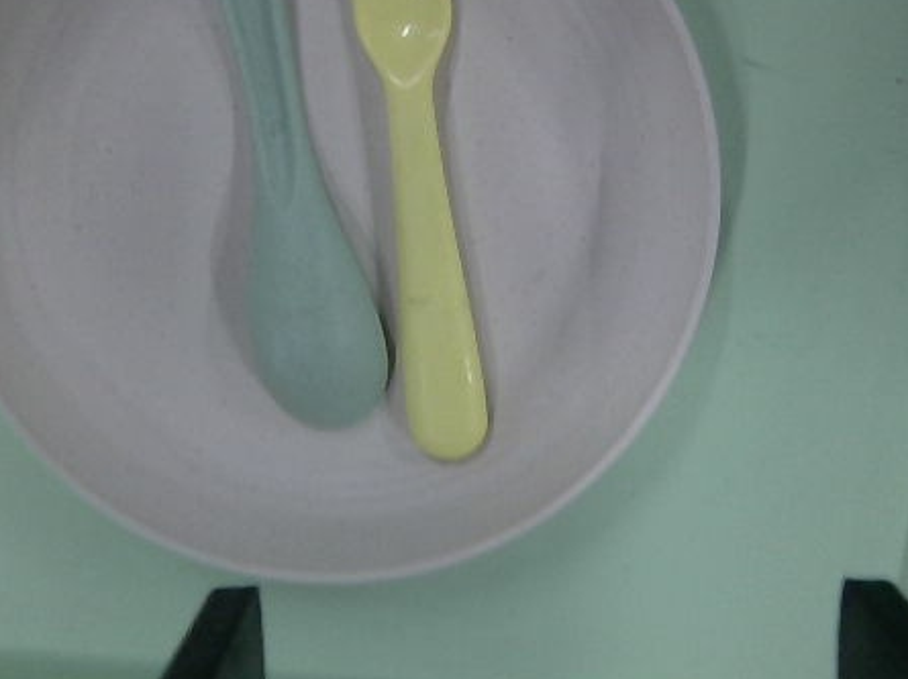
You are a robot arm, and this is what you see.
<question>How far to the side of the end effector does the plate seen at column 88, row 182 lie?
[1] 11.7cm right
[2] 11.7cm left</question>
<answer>2</answer>
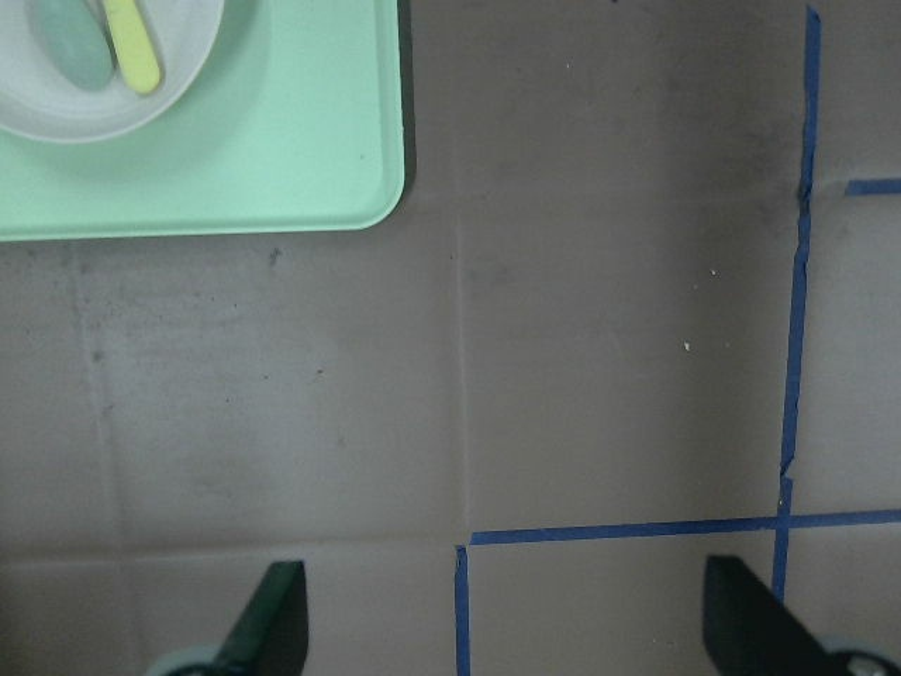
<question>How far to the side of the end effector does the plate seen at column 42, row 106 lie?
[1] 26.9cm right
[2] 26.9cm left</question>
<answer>2</answer>
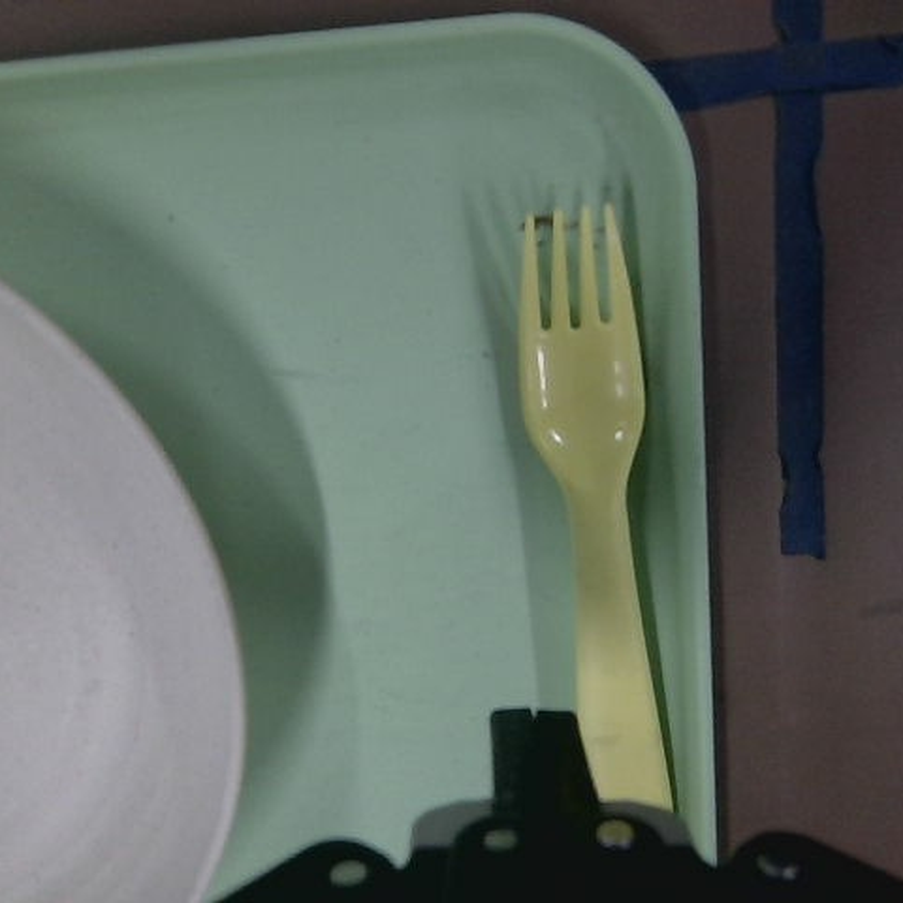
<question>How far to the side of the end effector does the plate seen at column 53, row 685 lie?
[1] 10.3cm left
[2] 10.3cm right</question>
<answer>1</answer>
